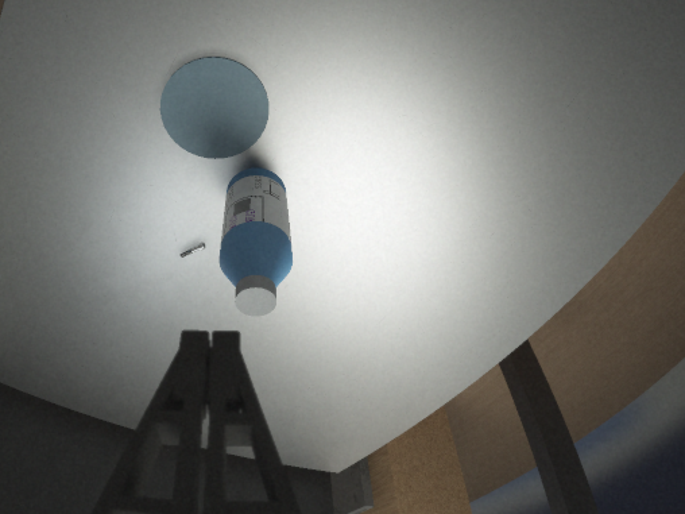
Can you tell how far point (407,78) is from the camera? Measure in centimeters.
36.0 centimetres
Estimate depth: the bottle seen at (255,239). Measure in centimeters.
31.5 centimetres
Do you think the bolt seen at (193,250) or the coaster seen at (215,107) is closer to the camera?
the coaster
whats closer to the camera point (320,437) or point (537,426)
point (320,437)
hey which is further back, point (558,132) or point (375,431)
point (375,431)
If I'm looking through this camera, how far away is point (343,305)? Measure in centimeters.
53.3 centimetres
